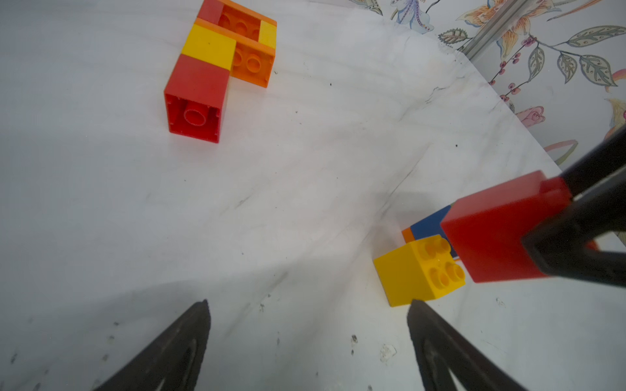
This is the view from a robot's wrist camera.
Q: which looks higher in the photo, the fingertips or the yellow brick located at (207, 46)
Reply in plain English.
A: In the photo, the yellow brick located at (207, 46) appears higher than the fingertips.
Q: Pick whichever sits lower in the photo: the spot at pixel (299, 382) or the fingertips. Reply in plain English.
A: The spot at pixel (299, 382) is lower in the photo.
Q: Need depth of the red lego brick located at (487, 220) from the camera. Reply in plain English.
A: Around 85 millimeters.
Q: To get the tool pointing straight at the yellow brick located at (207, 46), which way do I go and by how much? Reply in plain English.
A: Move the gripper 74 millimeters left and 103 millimeters up.
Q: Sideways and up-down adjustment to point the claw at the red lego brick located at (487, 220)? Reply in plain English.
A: The move is 69 millimeters right and 40 millimeters up.
